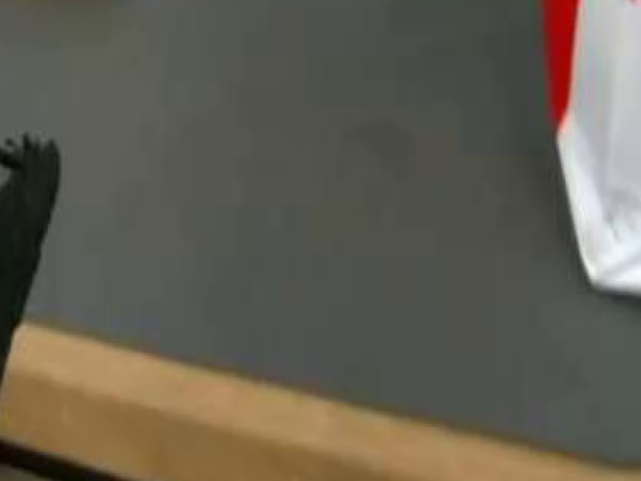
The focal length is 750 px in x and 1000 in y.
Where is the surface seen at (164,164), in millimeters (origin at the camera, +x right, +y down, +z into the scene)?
(-70, -26, 337)

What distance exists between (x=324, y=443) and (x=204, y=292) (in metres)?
0.07

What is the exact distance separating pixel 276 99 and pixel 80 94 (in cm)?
10.5

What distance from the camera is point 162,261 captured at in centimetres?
28.3

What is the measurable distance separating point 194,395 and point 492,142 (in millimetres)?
173

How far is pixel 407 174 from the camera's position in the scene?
0.32m

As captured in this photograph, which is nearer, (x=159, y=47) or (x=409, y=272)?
(x=409, y=272)

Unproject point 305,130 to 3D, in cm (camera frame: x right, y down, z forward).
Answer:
(-0.7, -4.0, 35.7)

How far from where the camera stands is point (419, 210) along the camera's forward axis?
30.3cm

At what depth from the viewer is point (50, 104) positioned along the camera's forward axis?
0.39 meters

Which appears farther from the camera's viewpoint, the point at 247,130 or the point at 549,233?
the point at 247,130

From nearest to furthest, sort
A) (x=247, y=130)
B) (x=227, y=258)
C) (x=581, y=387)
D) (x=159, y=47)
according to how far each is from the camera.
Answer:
(x=581, y=387) → (x=227, y=258) → (x=247, y=130) → (x=159, y=47)

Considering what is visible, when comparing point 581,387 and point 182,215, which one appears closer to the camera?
point 581,387

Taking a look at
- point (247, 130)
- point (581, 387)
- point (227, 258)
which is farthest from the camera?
point (247, 130)

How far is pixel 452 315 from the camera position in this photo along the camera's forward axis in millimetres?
255

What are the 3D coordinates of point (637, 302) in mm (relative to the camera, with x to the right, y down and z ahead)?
(107, 16, 256)

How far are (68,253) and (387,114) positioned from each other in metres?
0.16

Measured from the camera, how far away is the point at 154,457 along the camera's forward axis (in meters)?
0.25

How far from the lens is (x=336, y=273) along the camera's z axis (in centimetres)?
27.3

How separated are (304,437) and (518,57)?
25.2 centimetres

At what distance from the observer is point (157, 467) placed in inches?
9.96

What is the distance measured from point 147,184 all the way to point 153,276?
0.06 m

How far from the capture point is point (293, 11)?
48.6 centimetres
